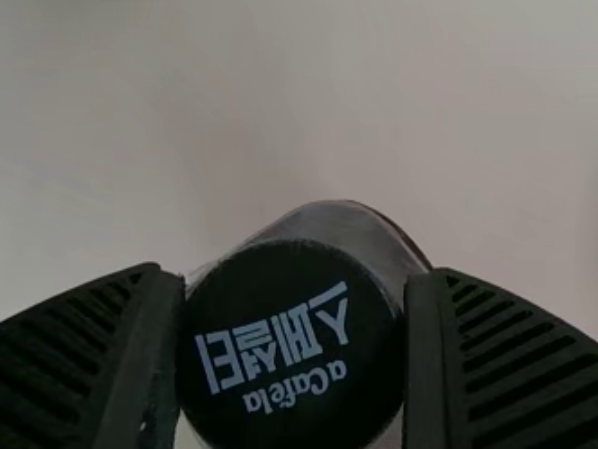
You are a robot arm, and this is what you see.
What's the range from the camera to the black cap at pixel (x=290, y=357)?
11.7cm.

Out of the surface at (x=56, y=343) and the surface at (x=492, y=64), which is closer in?
The surface at (x=56, y=343).

is the surface at (x=528, y=242) further away than 70cm from cam
Nope.

How distant is the surface at (x=110, y=184) from the black cap at pixel (x=290, y=357)?
21.7cm.

